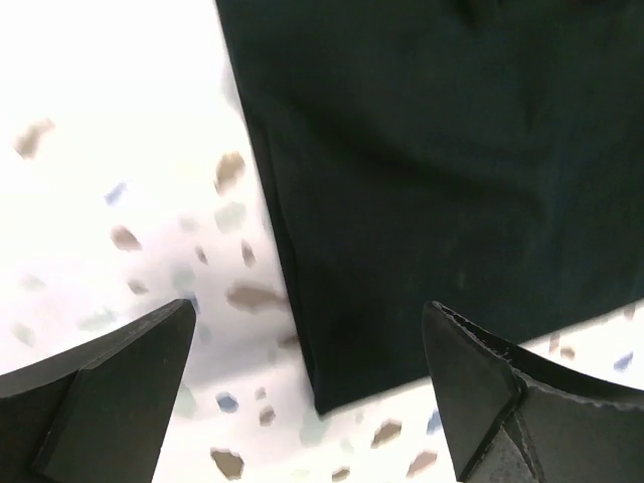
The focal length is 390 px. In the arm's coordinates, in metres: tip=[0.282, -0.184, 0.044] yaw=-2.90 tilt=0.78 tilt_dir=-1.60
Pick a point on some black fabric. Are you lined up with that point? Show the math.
Black fabric: at (448, 146)
Where the gripper would land if lowered vertically: (290, 289)
Offset right in the image ~ 0.072 m
Offset up in the image ~ 0.067 m
Image right, in the arm's axes = (cos(yaw), sin(yaw)) = (cos(-2.90), sin(-2.90)) = (-0.971, -0.239)
Image up, in the arm's axes = (-sin(yaw), cos(yaw)) = (0.239, -0.971)
Move = offset right * image right + offset up * image up = 0.072 * (-0.971, -0.239) + 0.067 * (0.239, -0.971) = (-0.054, -0.082) m
Target = tip + move = (0.282, -0.184) + (-0.054, -0.082) = (0.228, -0.266) m
Length of the move = sqrt((-0.054)**2 + (-0.082)**2) = 0.098 m
Lined up (within 0.02 m)? 0.098 >= 0.02, so no
